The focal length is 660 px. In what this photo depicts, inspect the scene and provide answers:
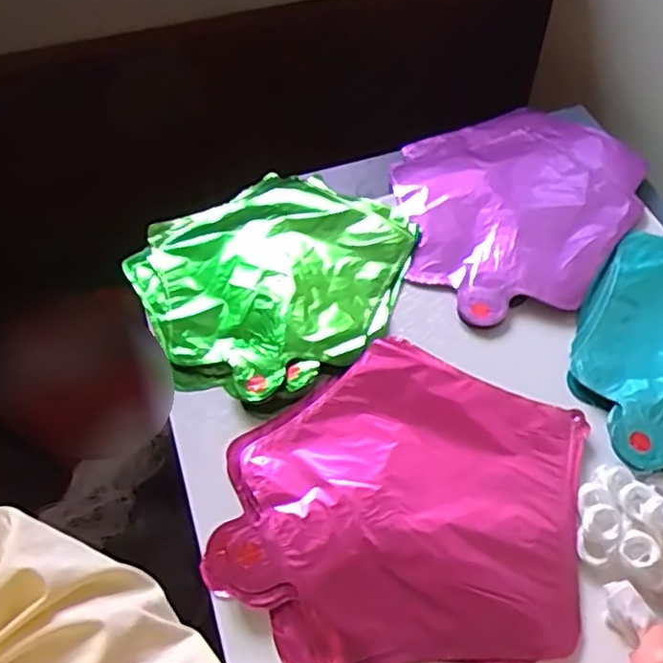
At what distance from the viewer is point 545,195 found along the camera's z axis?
643 mm

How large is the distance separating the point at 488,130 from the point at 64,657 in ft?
2.09

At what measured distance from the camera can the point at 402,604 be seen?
432 millimetres

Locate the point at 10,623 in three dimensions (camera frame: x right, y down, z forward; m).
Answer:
(-0.176, 0.160, 0.359)

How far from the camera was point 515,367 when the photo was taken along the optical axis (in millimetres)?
532

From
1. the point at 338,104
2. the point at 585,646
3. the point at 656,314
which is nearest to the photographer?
the point at 585,646

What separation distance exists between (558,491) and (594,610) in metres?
0.08

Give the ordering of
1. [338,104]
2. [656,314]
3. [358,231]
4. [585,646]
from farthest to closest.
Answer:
[338,104] → [358,231] → [656,314] → [585,646]

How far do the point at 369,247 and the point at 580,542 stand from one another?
12.19 inches

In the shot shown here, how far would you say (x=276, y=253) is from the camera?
611mm

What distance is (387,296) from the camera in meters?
0.59

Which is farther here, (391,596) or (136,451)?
(136,451)

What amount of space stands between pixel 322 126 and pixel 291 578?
92.1 cm

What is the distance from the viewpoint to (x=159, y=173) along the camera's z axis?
45.82 inches

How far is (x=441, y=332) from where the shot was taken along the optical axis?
56.7 cm

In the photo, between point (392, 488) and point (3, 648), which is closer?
point (3, 648)

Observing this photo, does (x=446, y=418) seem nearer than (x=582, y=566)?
No

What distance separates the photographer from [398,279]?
0.60 metres

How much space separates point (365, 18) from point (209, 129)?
0.33 m

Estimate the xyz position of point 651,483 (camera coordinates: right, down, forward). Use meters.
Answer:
(0.231, 0.110, 0.473)

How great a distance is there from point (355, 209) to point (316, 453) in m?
0.26

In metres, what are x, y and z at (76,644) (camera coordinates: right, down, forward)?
(-0.143, 0.175, 0.368)

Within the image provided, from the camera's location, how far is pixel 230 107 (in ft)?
3.66
